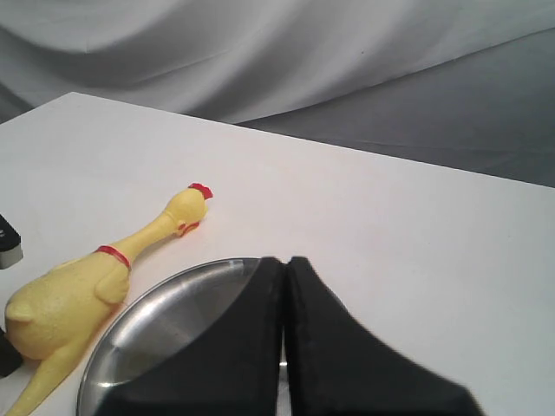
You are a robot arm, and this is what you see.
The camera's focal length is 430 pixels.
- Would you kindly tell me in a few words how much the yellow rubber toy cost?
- Sorry, the photo can't show that.
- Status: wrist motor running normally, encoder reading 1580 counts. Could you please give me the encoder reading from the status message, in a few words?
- 1580 counts
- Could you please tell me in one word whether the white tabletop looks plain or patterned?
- Plain
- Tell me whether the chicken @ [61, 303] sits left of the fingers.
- Yes
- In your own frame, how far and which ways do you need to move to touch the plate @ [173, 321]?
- Left by 110 millimetres, down by 222 millimetres, forward by 287 millimetres
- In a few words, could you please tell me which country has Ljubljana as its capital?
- Slovenia
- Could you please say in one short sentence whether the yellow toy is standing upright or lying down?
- The yellow toy is lying down.
